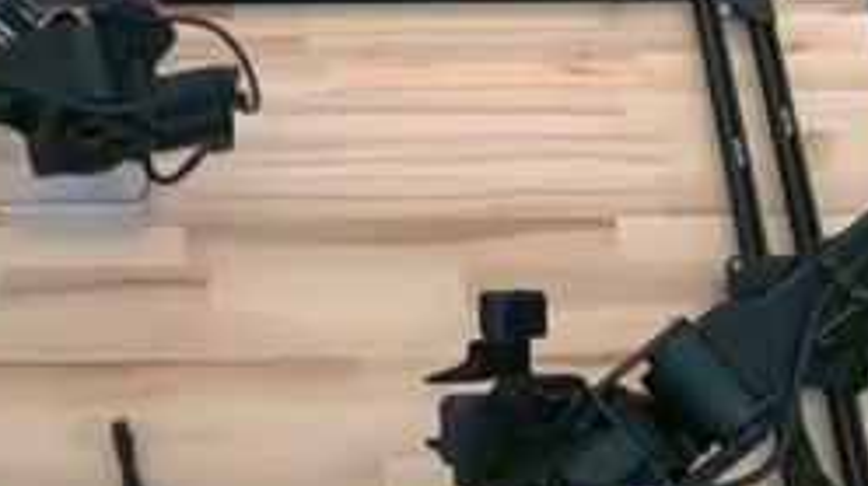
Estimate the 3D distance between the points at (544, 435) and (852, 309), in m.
0.20
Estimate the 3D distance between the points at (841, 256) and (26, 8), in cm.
58.7
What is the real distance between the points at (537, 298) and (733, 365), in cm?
16.9
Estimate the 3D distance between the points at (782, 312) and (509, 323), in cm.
18.3
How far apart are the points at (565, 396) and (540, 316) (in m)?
0.07
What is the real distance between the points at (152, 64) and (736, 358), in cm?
47.5
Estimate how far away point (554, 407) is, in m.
0.72
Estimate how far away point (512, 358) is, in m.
0.78
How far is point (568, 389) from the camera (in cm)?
73.4
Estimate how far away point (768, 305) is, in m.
0.64
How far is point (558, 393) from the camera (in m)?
0.73
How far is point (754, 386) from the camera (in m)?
0.62
